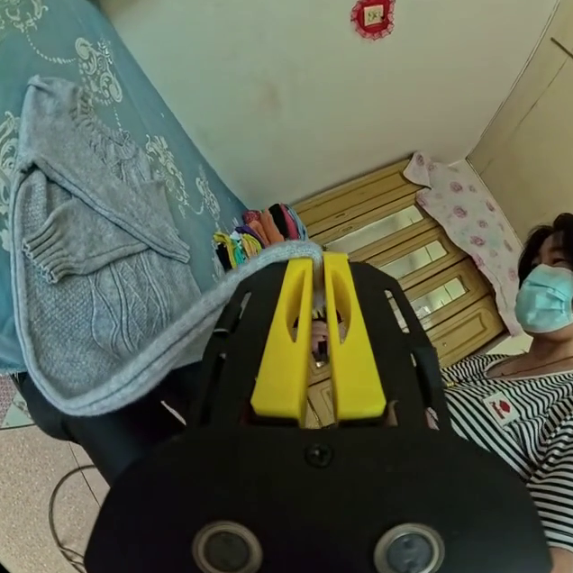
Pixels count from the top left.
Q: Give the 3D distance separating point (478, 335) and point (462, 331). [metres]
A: Roughly 0.149m in a straight line.
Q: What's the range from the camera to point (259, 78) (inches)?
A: Looks like 35.9in.
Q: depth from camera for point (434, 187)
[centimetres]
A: Around 179.0cm.
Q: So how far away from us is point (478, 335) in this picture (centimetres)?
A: I'd say 158.0cm.
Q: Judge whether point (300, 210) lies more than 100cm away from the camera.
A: Yes.
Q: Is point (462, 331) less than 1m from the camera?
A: No.
